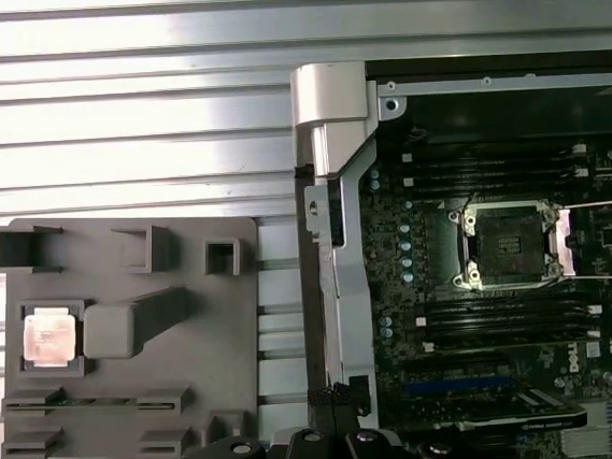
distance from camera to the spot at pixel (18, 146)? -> 15.0 in
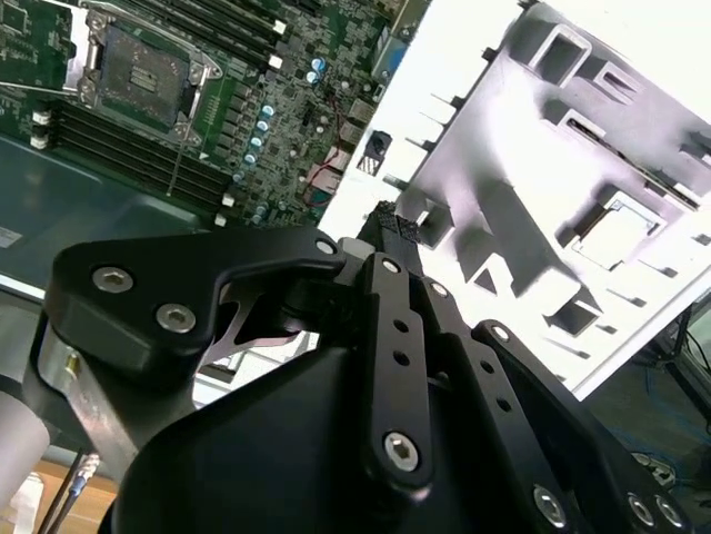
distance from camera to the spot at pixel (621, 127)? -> 13.4 in
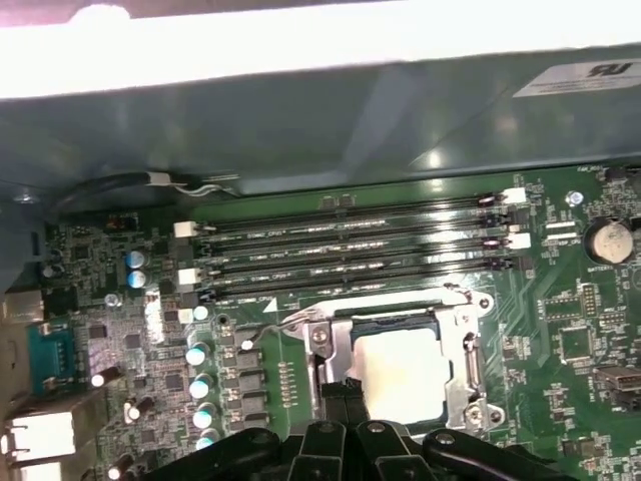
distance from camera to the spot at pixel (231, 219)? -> 7.4 in
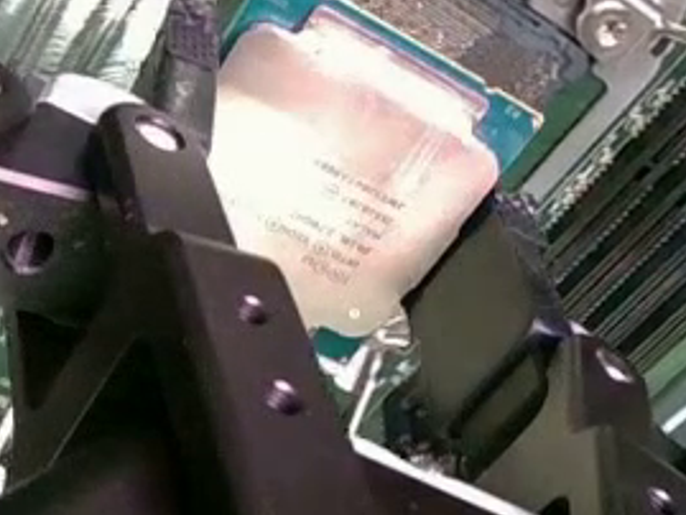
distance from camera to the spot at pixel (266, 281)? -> 3.5 in
